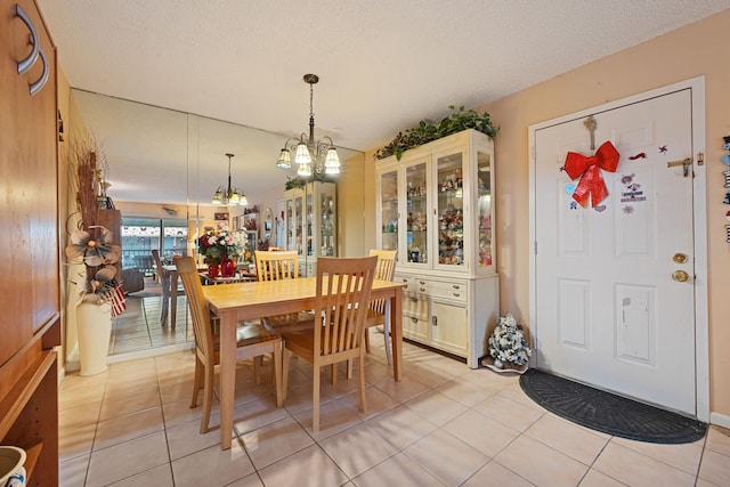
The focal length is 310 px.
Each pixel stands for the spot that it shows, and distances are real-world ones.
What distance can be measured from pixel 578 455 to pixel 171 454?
2126mm

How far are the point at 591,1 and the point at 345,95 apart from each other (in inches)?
70.5

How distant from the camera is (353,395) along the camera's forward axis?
2260mm

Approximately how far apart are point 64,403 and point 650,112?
14.5 ft

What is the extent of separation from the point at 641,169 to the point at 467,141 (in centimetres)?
125

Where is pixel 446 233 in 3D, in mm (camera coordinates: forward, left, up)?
(3105, -812, 102)

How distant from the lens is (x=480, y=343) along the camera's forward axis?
2.78 metres

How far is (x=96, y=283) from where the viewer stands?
2615 mm

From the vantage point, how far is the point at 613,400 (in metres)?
2.15

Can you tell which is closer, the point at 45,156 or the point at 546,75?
the point at 45,156

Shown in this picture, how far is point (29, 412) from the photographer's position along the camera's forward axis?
1.01m

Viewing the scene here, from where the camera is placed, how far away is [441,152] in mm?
3053

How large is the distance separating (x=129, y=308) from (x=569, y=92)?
429 cm

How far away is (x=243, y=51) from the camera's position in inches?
85.1

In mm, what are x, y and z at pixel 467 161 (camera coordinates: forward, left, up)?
(2807, -919, 739)

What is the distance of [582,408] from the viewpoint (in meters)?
2.06

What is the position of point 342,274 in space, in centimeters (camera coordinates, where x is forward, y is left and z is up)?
(185, 13, -18)

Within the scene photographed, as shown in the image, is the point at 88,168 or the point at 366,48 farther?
the point at 88,168

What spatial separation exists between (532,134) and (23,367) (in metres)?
3.25

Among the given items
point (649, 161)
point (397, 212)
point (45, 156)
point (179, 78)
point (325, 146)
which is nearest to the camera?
point (45, 156)

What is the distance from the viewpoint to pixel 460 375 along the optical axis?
2.59 meters

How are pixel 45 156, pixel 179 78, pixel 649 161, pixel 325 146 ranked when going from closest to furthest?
1. pixel 45 156
2. pixel 649 161
3. pixel 179 78
4. pixel 325 146

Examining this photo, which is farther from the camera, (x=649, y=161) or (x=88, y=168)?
(x=88, y=168)
